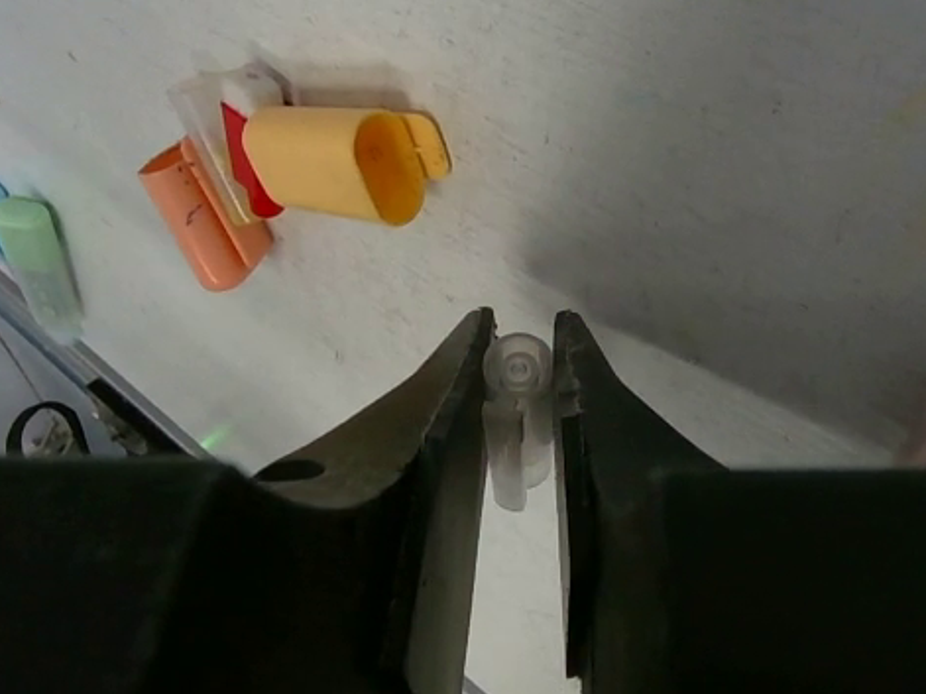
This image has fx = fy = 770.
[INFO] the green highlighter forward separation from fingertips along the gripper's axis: 14.0 cm
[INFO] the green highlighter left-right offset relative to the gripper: Left by 23.5 cm
